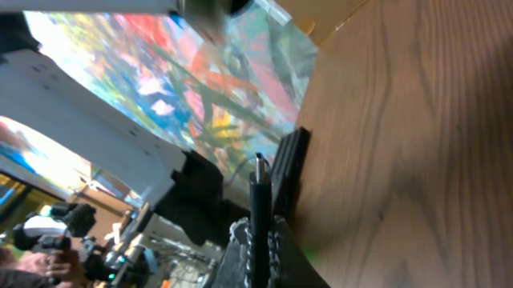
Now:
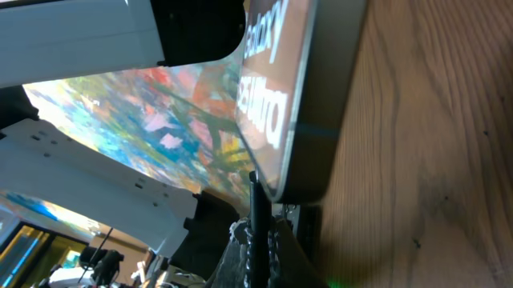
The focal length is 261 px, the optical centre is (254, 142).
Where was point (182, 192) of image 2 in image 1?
[172, 146]
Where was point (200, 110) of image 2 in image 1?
[197, 81]
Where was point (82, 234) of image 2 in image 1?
[60, 190]
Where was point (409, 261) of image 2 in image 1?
[371, 232]
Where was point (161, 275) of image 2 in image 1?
[136, 237]
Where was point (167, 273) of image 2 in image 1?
[142, 235]
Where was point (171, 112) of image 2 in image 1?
[167, 78]
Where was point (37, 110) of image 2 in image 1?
[37, 42]
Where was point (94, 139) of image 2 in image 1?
hidden
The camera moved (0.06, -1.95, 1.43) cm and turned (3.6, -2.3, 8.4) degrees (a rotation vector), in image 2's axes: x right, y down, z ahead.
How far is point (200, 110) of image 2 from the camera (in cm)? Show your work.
Same point in image 1: (197, 81)
Lens distortion: small
Without the rotation = (197, 81) rotated by (-3.6, 2.3, -8.4) degrees = (202, 106)
Shift in y = 106 − 110 = -4 px, too small to triangulate
Estimated depth ≈ 100.6 cm
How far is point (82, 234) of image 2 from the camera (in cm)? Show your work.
Same point in image 1: (60, 190)
Lens distortion: small
Without the rotation = (60, 190) rotated by (-3.6, 2.3, -8.4) degrees = (83, 232)
Shift in y = 232 − 234 = -2 px, too small to triangulate
Estimated depth ≈ 362.5 cm
